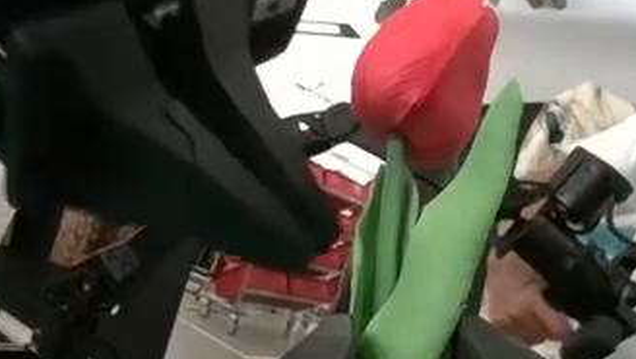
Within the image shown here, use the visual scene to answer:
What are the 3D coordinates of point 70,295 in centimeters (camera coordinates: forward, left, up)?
(75.6, 29.5, -14.0)

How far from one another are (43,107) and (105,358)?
0.716 m

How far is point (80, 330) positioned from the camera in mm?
760

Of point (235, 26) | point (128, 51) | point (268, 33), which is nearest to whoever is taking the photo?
point (128, 51)

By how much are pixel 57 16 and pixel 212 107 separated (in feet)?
0.139

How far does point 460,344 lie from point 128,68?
3.93 inches

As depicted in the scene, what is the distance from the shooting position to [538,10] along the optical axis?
141.92 inches

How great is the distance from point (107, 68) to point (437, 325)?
94 mm

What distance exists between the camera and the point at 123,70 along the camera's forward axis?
0.149 metres

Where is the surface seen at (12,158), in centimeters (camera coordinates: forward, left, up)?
(15.1, 7.1, 0.5)

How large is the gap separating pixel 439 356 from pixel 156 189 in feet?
0.278

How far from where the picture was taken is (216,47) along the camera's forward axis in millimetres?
168

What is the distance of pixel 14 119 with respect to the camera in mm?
145

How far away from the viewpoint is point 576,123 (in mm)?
2032

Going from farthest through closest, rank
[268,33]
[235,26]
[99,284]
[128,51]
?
[99,284], [268,33], [235,26], [128,51]

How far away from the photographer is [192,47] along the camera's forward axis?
169 millimetres

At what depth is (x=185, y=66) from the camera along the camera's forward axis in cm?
17.2

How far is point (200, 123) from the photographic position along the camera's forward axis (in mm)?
172

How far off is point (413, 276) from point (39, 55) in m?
0.090

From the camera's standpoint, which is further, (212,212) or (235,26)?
(235,26)

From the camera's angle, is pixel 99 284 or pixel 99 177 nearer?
pixel 99 177

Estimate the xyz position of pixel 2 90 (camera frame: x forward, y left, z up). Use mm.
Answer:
(144, 69, 19)
